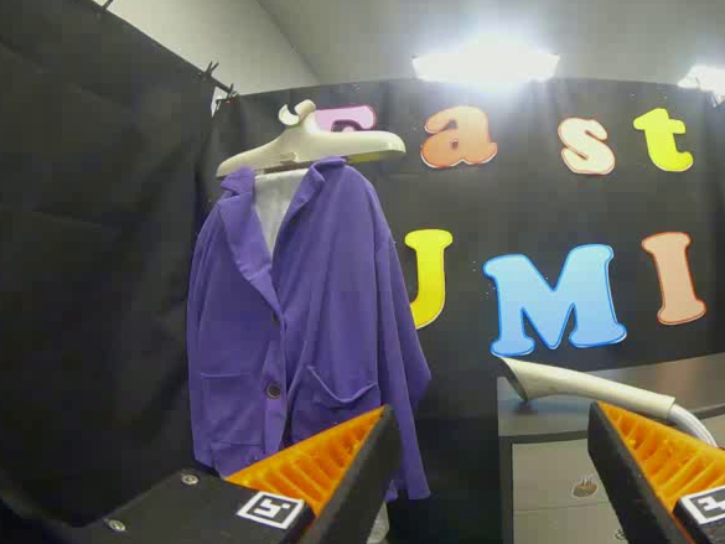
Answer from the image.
Measure the straight-line distance from the purple jacket at <301, 327> to the low cabinet at <562, 537>.
Around 19.4 in, point to point.
Tell me whether the spot at <433, 84> is closer to the camera than the low cabinet at <562, 537>. Write 1 for yes and 0 for no.
0
From where this photo was taken, how far away is the purple jacket at <301, 327>?
About 21.8 in.
Let me know how far beyond the spot at <227, 382> the spot at <507, 155> sits along the viewing direction.
About 17.4 in further away.
Which object has the greater depth, the spot at <704, 92> or the spot at <599, 530>?
Probably the spot at <704, 92>.
How far does the spot at <538, 345> lie from the point of view of this shot?
It's 36.1 in away.
From where this photo was taken, how far away is the spot at <545, 291>?
Around 37.0 in.
